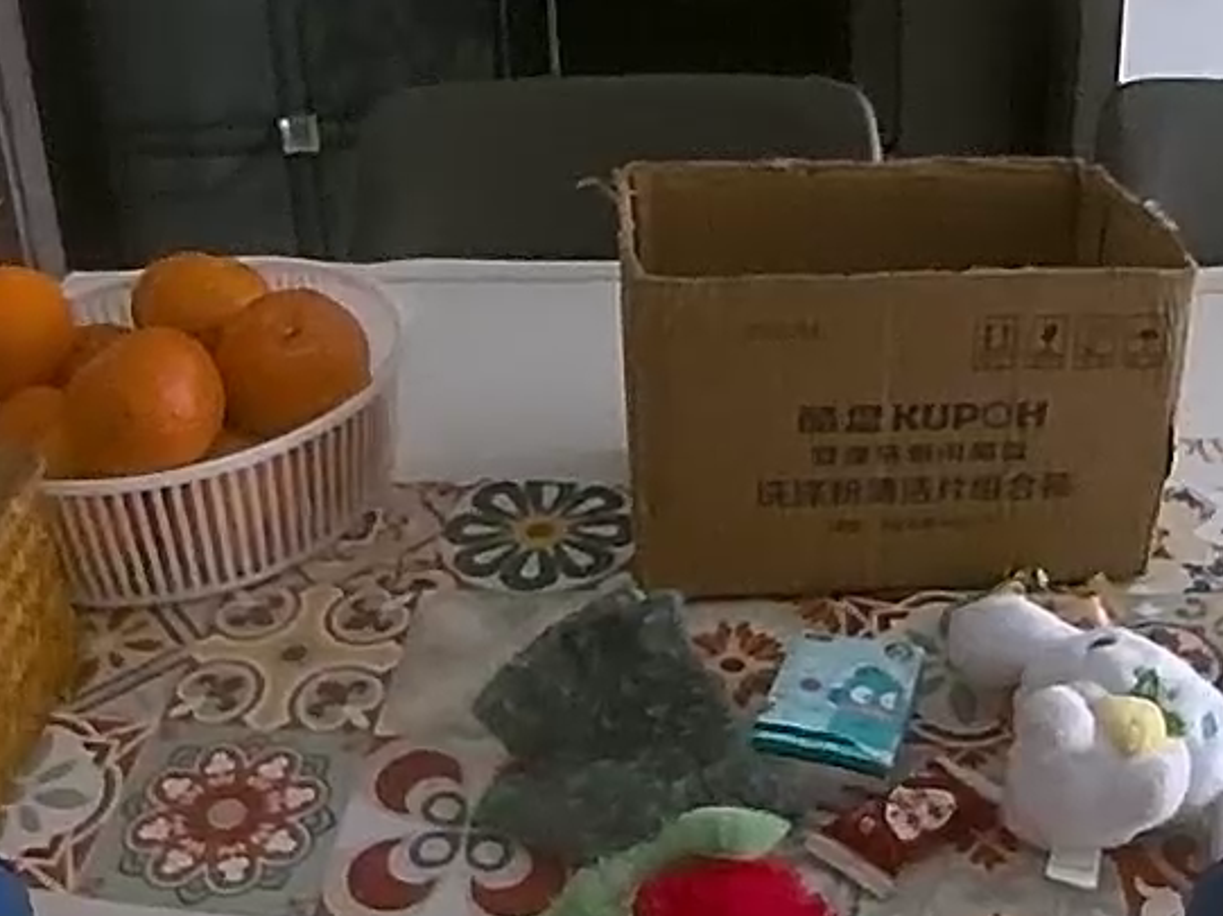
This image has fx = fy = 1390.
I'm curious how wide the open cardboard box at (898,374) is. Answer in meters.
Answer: Probably around 0.233 m.
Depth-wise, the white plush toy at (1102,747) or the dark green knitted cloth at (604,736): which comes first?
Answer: That's the white plush toy.
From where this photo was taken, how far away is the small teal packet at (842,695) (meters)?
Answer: 0.498 m, roughly.
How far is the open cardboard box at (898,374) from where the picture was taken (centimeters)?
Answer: Somewhere near 54.0 cm.
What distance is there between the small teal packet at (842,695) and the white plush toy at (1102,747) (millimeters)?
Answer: About 106 mm apart.
